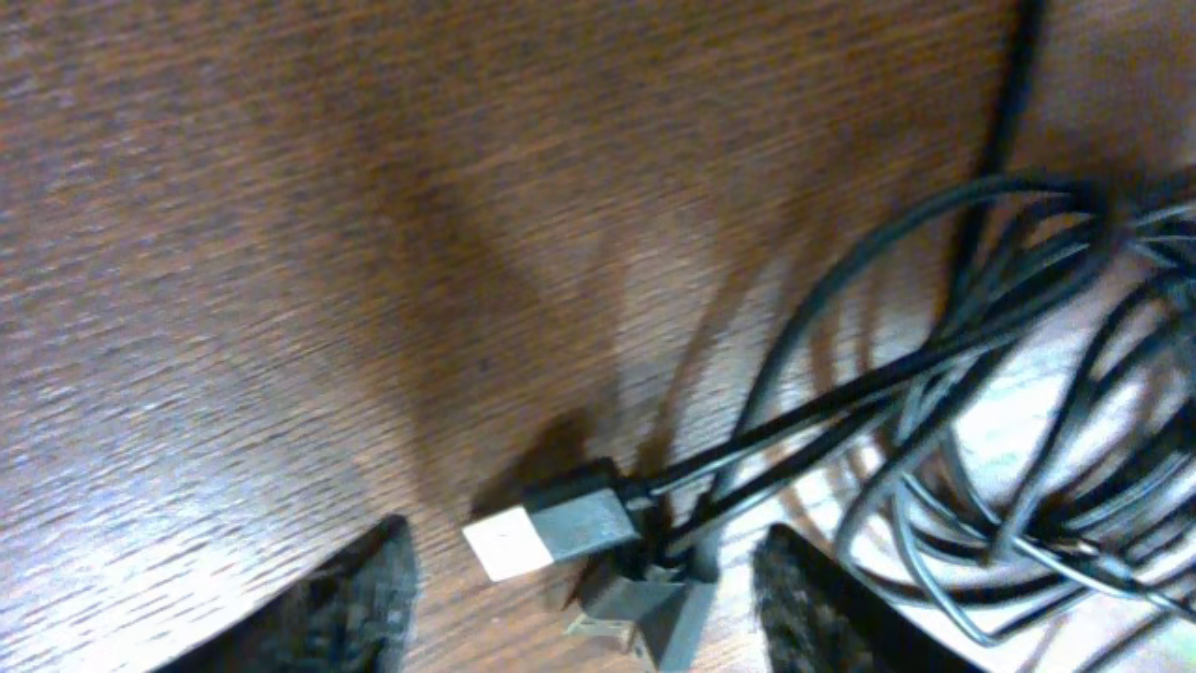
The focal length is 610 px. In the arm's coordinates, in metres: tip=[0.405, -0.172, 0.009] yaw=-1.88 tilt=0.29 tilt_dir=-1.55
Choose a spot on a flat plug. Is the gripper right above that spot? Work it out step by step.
Flat plug: pixel (542, 535)
Spot straight below the gripper: (581, 521)
Error right in the image ≈ -0.006 m
Error up in the image ≈ -0.004 m
Image right, in the arm's axes = (cos(yaw), sin(yaw)) = (cos(-1.88), sin(-1.88)) = (-0.304, -0.953)
Image up, in the arm's axes = (-sin(yaw), cos(yaw)) = (0.953, -0.304)
Move = error right × image right + error up × image up = -0.006 × (-0.304, -0.953) + (-0.004) × (0.953, -0.304) = (-0.002, 0.007) m
Target = tip + move = (0.405, -0.172) + (-0.002, 0.007) = (0.403, -0.165) m
Distance to move = √((-0.002)² + 0.007²) = 0.007 m
Lined up (within 0.02 m)? 0.007 < 0.02, so yes
